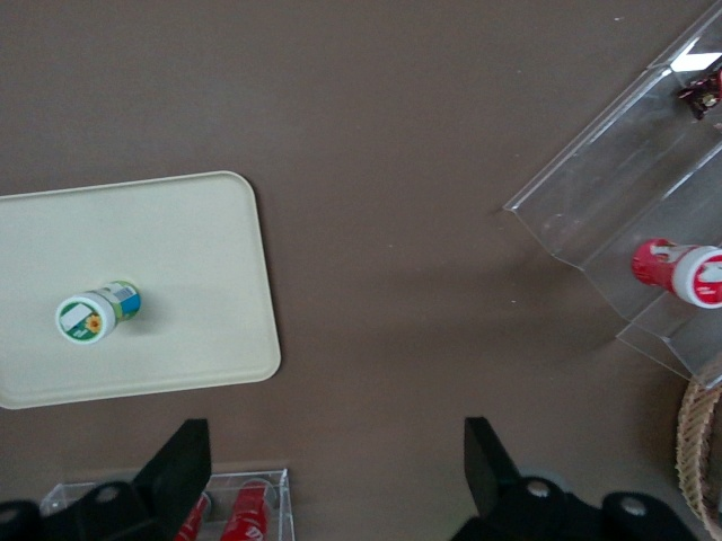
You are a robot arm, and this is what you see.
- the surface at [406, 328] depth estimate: 565mm
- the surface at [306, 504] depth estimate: 615mm
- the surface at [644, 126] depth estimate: 519mm
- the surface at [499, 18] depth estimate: 491mm
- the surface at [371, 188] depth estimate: 526mm
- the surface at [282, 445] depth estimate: 595mm
